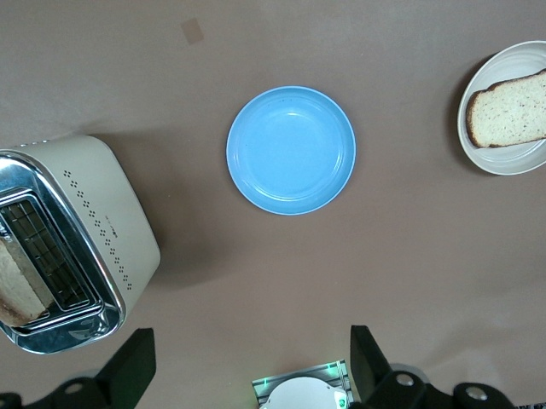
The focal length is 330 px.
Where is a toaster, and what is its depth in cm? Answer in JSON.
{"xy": [77, 232], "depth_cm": 36.6}
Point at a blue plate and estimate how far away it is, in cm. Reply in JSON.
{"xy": [291, 149], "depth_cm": 52.1}
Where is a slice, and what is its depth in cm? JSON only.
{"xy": [505, 112], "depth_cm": 51.0}
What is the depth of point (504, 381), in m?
0.708
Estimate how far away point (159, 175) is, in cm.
53.0
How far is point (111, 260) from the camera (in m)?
0.404
